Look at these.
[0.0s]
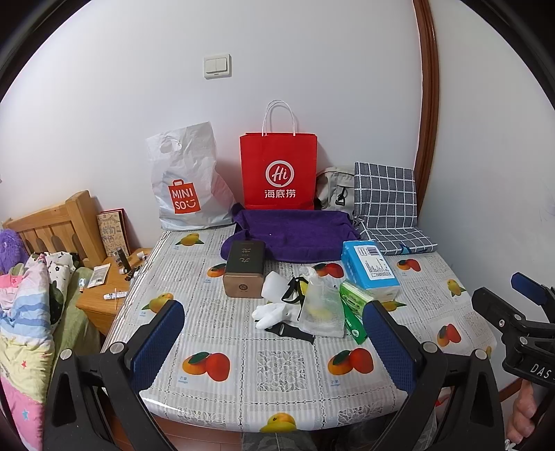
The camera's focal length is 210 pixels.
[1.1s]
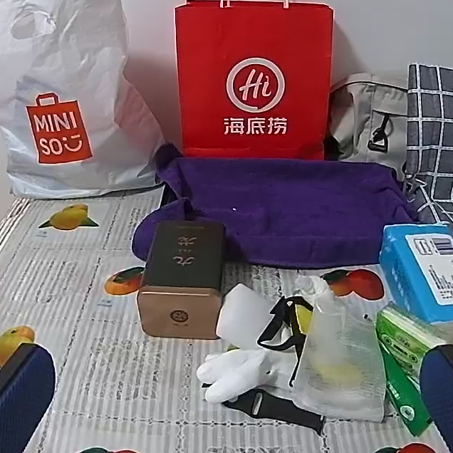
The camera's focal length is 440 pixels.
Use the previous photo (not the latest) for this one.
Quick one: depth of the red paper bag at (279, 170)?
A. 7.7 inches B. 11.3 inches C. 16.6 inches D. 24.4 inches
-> D
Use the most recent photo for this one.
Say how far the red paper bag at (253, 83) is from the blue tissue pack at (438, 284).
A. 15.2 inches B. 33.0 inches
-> A
